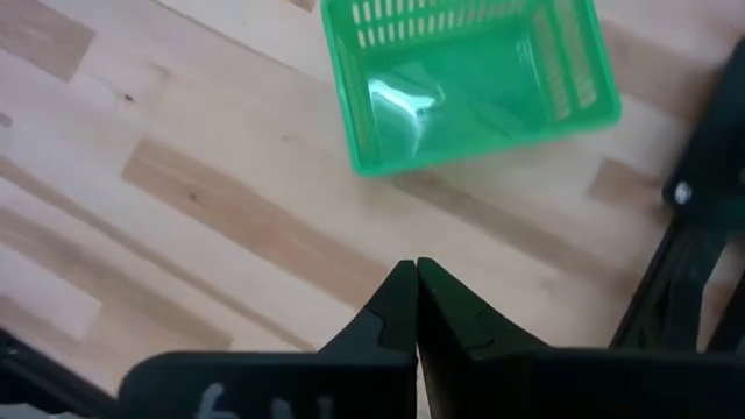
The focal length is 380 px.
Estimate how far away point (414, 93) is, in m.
0.27
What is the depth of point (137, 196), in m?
0.28
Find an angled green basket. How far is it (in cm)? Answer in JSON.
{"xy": [467, 76], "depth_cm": 26.9}
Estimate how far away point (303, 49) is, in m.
0.28
